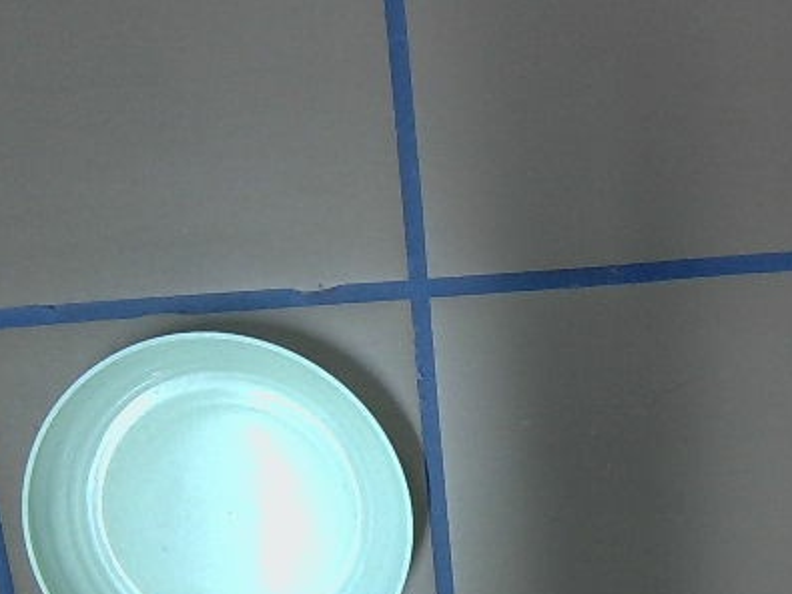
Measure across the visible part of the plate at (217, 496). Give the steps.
Physical size ≈ 19.4 cm
Opposite edges: (27, 539), (405, 488)
Size in the image = √((405 − 27)² + (539 − 488)²) = 381 px
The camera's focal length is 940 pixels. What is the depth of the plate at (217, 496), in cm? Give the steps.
Distance = focal length × physical size / size in the image = 940 × 19.4 / 381 = 47.9 cm
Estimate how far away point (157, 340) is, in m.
0.456
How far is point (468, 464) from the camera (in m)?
0.495
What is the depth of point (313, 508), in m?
0.493
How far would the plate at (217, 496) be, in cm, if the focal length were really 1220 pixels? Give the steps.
Distance = focal length × physical size / size in the image = 1220 × 19.4 / 381 = 62.1 cm
